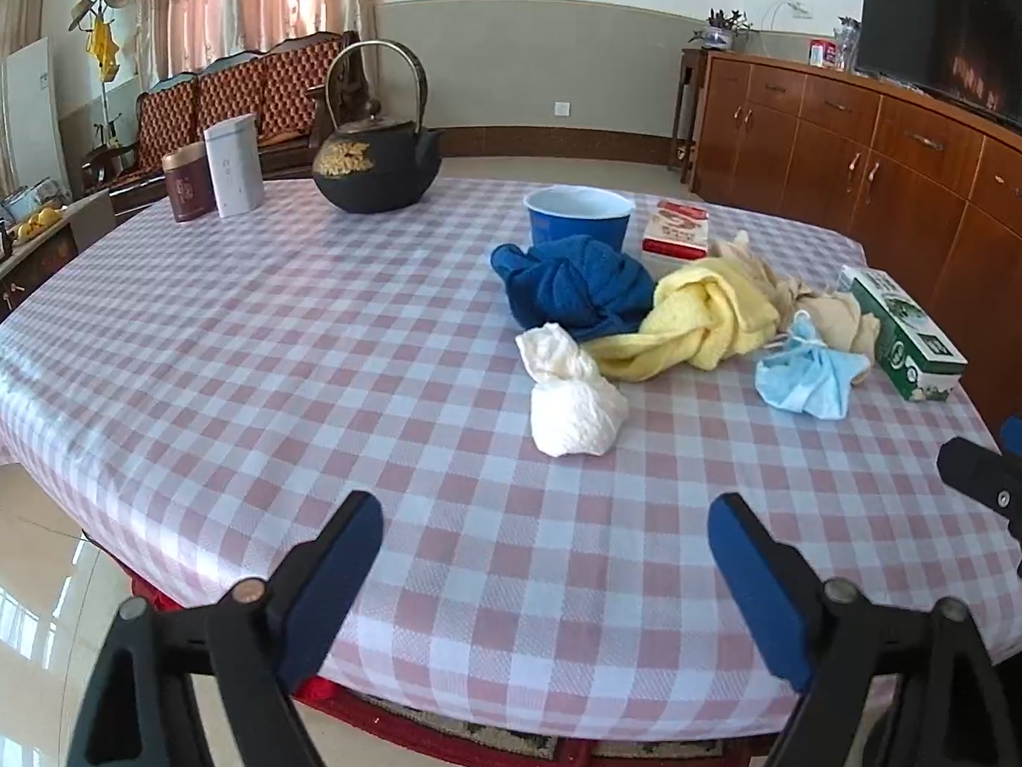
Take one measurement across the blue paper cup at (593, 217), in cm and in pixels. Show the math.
Actual size ≈ 7.3 cm
Opposite edges: (529, 213), (629, 220)
Size in pixels = sqrt((629 - 529)^2 + (220 - 213)^2) = 100 px
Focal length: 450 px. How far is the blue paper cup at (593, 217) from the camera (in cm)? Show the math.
Depth = focal length * actual size / size in pixels = 450 * 7.3 / 100 = 32.9 cm
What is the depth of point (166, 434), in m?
0.194
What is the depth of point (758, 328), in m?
0.225
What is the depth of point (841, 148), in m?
1.034
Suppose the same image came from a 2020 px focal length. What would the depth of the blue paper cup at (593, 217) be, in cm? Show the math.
Depth = focal length * actual size / size in pixels = 2020 * 7.3 / 100 = 147.5 cm
